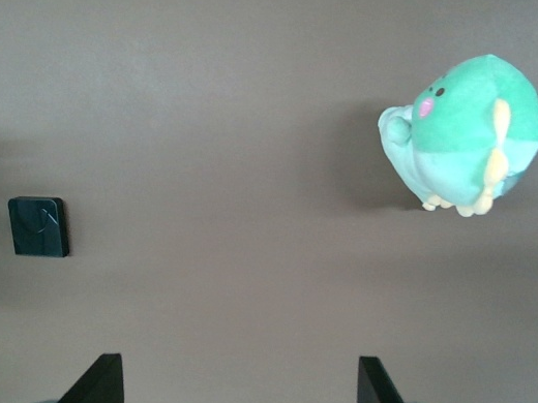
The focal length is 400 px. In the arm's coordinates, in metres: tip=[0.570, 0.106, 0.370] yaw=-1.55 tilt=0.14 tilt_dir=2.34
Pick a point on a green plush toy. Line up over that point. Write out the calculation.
Green plush toy: at (459, 146)
Going straight down, the gripper lands at: (288, 206)
Gap right in the picture ≈ 0.149 m
Gap up in the picture ≈ 0.082 m
Picture right, in the arm's axes = (cos(yaw), sin(yaw)) = (cos(-1.55), sin(-1.55)) = (0.021, -1.000)
Picture up, in the arm's axes = (-sin(yaw), cos(yaw)) = (1.000, 0.021)
Move = gap right × picture right + gap up × picture up = 0.149 × (0.021, -1.000) + 0.082 × (1.000, 0.021) = (0.085, -0.147) m
Target = tip + move = (0.570, 0.106) + (0.085, -0.147) = (0.655, -0.041) m
Distance to move = √(0.085² + (-0.147)²) = 0.170 m
Lined up already (within 0.02 m)? 0.170 ≥ 0.02, so no
